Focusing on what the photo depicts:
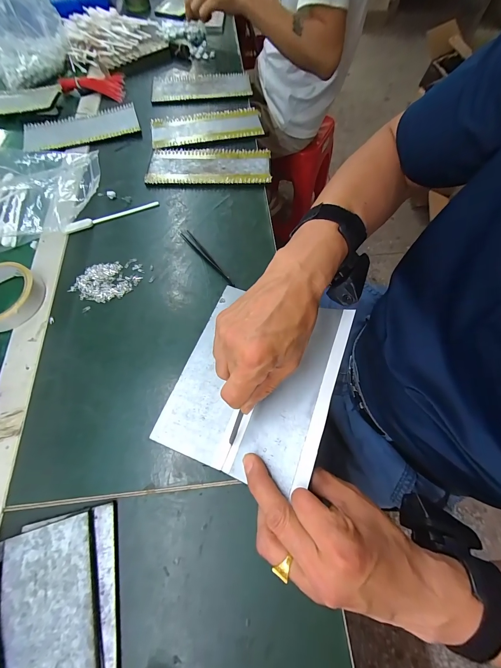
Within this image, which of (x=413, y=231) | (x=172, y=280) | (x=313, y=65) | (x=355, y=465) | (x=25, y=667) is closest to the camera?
(x=25, y=667)

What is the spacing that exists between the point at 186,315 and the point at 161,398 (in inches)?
4.18

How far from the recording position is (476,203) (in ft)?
0.717

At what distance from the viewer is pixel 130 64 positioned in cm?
52.8

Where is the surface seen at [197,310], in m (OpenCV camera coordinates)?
(-0.068, -0.030, 0.338)

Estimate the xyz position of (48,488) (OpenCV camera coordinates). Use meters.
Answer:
(-0.193, 0.148, 0.253)

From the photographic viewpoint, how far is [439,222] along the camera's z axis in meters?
0.271

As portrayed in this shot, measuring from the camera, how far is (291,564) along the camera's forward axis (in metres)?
0.194

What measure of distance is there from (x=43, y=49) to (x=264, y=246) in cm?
66.0

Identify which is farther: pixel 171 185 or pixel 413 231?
pixel 413 231

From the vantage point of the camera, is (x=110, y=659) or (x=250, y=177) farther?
(x=250, y=177)

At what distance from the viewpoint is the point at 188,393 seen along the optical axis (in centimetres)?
28.6

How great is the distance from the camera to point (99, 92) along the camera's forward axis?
510 millimetres

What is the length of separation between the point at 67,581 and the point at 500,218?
43.9cm

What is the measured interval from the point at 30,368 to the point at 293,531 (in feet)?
1.054

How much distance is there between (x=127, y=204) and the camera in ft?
1.331

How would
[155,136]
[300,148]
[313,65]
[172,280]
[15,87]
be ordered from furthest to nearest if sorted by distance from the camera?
[300,148] > [313,65] > [15,87] > [155,136] > [172,280]

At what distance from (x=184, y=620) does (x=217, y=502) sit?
84 mm

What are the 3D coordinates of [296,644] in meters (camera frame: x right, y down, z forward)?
(0.036, 0.246, 0.210)

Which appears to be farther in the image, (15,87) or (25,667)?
(15,87)

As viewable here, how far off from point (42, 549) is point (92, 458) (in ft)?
0.237

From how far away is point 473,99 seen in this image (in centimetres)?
21.0

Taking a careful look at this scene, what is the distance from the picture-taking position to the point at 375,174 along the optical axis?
0.910 feet
